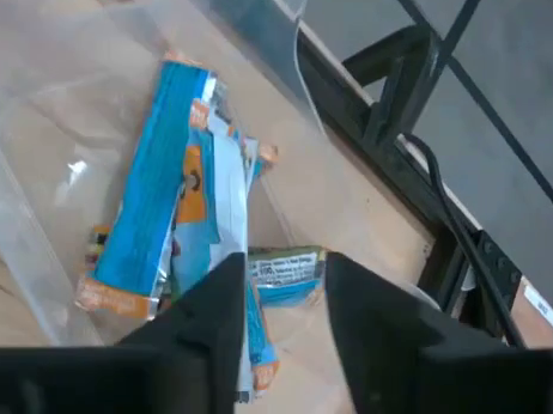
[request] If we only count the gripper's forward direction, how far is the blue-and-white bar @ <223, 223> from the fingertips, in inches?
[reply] 1.6 in
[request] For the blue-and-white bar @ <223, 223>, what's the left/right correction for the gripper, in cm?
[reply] 2.1 cm left
